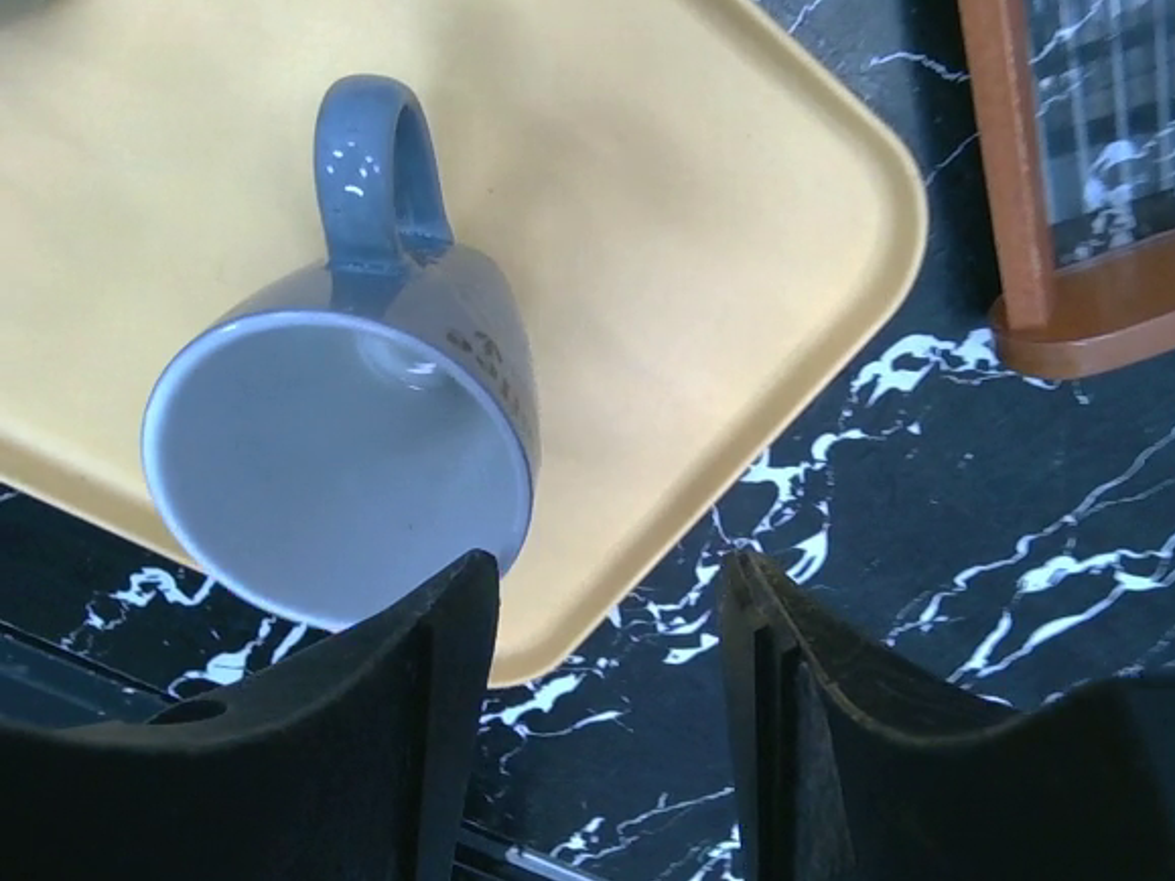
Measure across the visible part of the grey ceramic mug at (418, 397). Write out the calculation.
True size ≈ 5.5 cm
Opposite edges: (251, 299), (536, 467)
Apparent size = √((536 − 251)² + (467 − 299)²) = 331 px
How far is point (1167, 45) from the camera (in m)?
0.192
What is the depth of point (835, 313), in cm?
22.2
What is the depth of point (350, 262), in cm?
14.0
